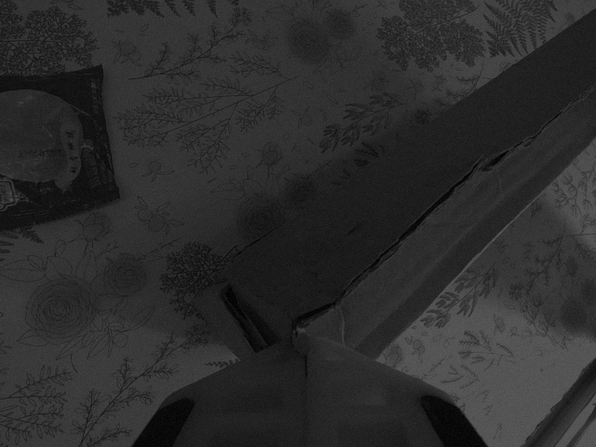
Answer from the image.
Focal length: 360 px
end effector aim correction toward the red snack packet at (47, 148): left 16.7 cm; up 1.4 cm
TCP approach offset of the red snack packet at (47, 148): 16.1 cm
